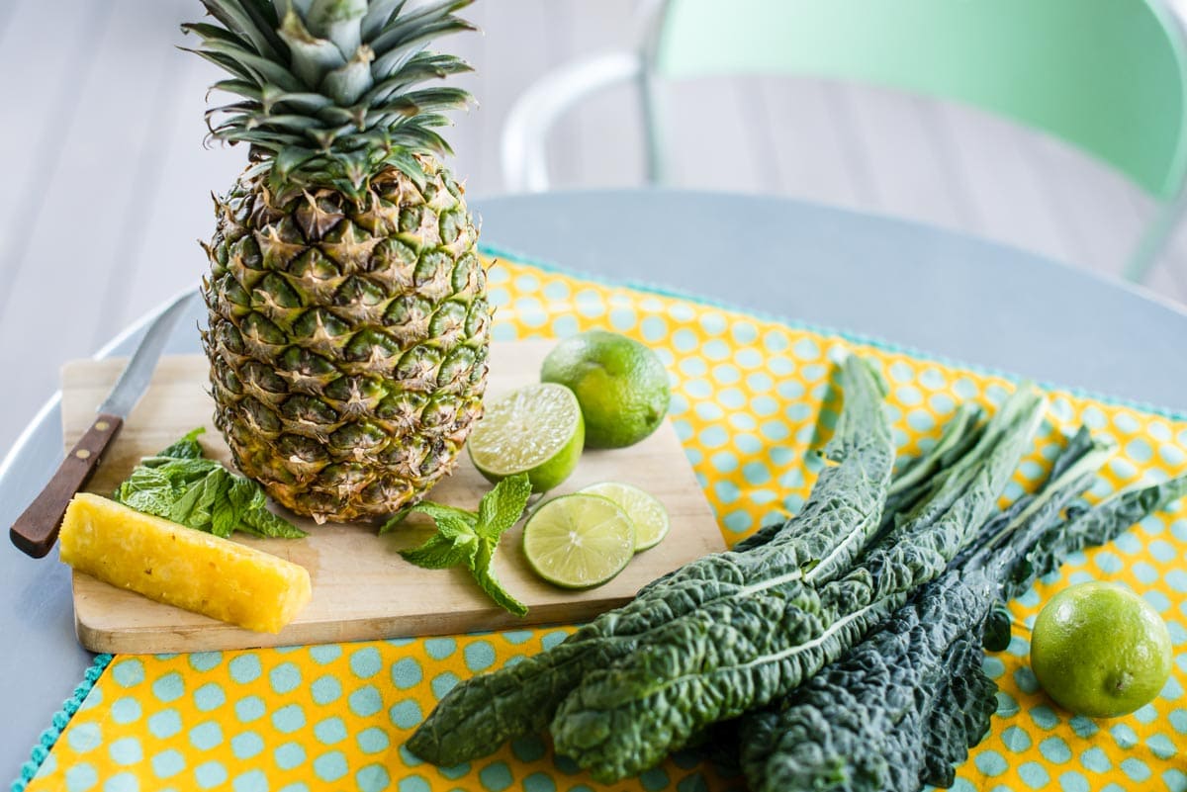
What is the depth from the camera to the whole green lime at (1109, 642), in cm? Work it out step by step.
Edge pixels: (1029, 650), (1172, 650)
Physical size across the line of sight ~ 5.9 cm
Apparent size = 1172 - 1029 = 143 px
Focal length ~ 1740 px
Distance = focal length * physical size / apparent size = 1740 * 5.9 / 143 = 71.8 cm
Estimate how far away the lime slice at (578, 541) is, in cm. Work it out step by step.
Edge pixels: (521, 543), (634, 543)
Physical size across the line of sight ~ 4.9 cm
Apparent size = 634 - 521 = 113 px
Distance = focal length * physical size / apparent size = 1740 * 4.9 / 113 = 75.5 cm
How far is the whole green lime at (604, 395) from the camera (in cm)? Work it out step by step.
Edge pixels: (575, 334), (646, 438)
Physical size across the line of sight ~ 5.8 cm
Apparent size = sqrt((646 - 575)**2 + (438 - 334)**2) = 126 px
Distance = focal length * physical size / apparent size = 1740 * 5.8 / 126 = 80.1 cm
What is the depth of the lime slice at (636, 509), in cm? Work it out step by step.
Edge pixels: (595, 483), (655, 546)
Physical size across the line of sight ~ 3.9 cm
Apparent size = sqrt((655 - 595)**2 + (546 - 483)**2) = 87 px
Distance = focal length * physical size / apparent size = 1740 * 3.9 / 87 = 78.0 cm
